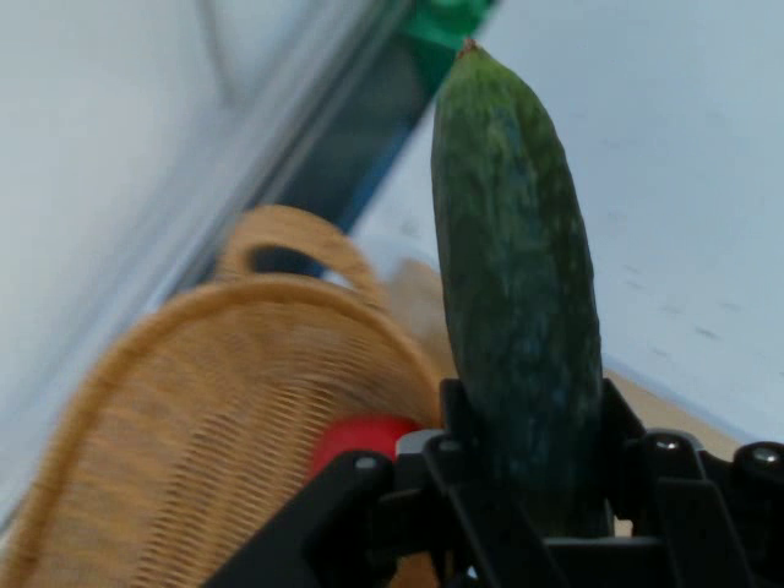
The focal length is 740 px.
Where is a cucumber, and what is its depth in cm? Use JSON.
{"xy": [521, 308], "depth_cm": 15.3}
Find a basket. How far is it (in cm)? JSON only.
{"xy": [185, 418], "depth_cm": 50.7}
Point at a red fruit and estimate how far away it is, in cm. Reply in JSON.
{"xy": [361, 439], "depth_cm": 40.8}
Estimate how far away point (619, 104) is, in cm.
55.6
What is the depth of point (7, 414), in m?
0.575
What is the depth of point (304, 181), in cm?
63.6
